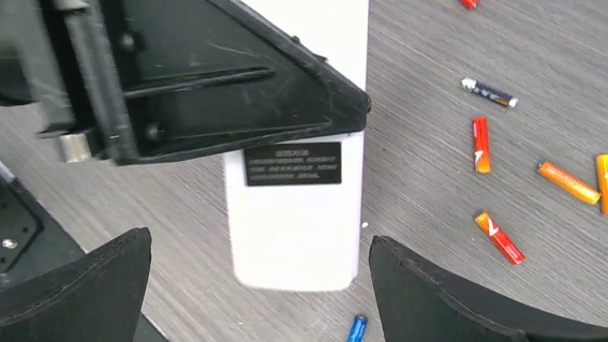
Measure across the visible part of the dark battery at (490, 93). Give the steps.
True span ≈ 4.4 cm
Opposite edges: (461, 81), (516, 104)
Apparent span = √((516 - 461)² + (104 - 81)²) = 60 px
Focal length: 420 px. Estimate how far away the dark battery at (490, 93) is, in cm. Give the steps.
Distance = focal length · true span / apparent span = 420 · 4.4 / 60 = 30.8 cm
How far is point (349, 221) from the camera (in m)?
0.164
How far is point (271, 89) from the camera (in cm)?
13.7
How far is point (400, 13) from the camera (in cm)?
35.5
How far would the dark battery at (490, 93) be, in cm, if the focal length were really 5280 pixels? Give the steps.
Distance = focal length · true span / apparent span = 5280 · 4.4 / 60 = 387.2 cm
